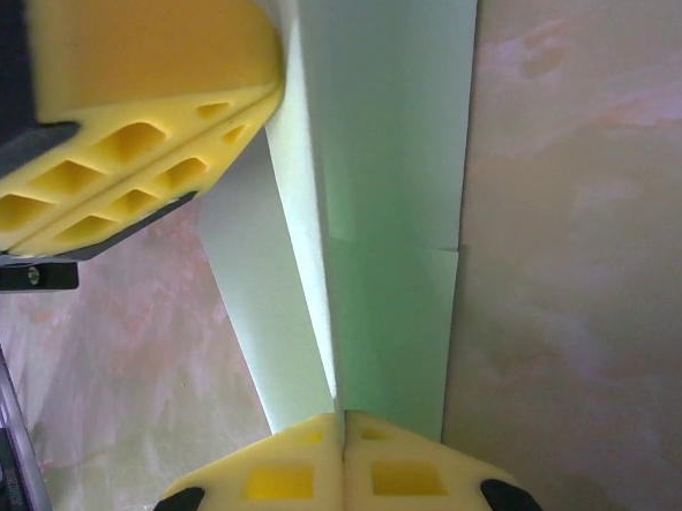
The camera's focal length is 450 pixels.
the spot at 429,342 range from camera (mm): 90
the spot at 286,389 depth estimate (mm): 118
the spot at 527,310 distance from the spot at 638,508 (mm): 31
